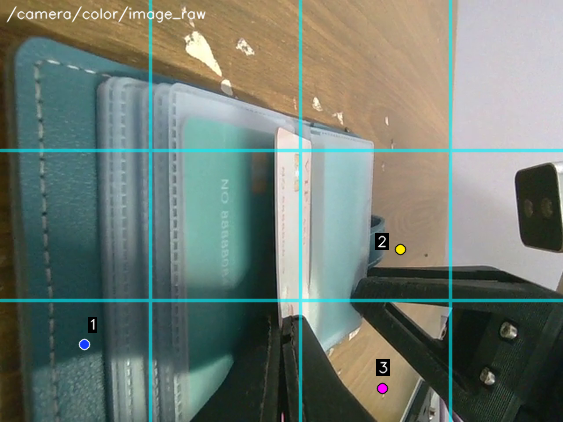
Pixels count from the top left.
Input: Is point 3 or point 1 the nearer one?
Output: point 1
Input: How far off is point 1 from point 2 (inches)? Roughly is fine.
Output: about 10 inches
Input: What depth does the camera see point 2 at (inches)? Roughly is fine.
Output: about 11 inches
